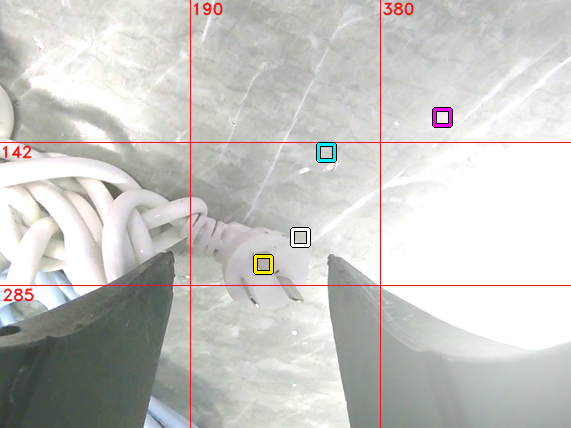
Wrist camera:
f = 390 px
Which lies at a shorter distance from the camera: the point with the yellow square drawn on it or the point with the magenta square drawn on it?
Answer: point with the yellow square drawn on it
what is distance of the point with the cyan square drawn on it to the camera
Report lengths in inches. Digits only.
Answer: 6.9
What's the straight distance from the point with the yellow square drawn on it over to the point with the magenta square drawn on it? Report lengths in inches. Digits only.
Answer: 4.1
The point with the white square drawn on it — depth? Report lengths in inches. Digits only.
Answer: 7.6
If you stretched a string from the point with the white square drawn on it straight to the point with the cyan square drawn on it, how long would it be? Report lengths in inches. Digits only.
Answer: 1.8
